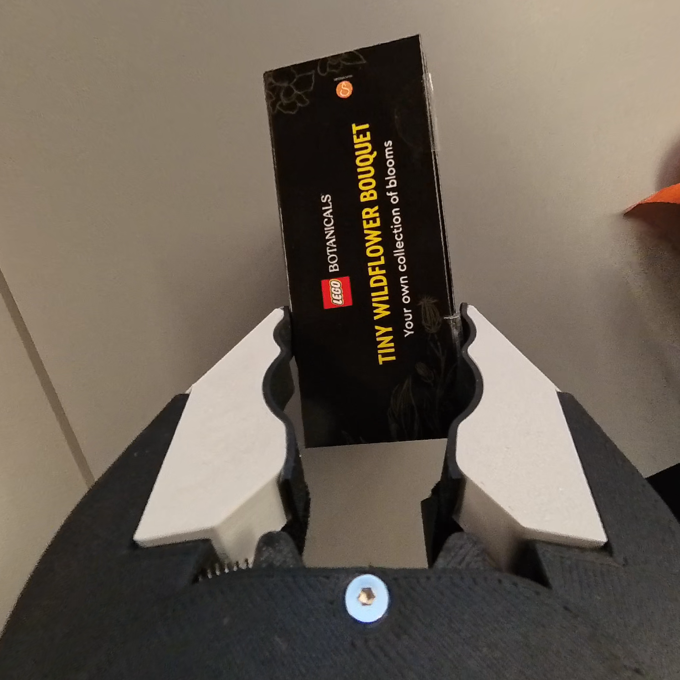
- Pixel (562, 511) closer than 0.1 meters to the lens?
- Yes.
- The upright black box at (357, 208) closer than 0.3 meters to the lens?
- Yes.
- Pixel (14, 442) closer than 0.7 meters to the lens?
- Yes.
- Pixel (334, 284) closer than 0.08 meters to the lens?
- No.
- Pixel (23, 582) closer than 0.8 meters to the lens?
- Yes.
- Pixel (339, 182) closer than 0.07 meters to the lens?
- No.
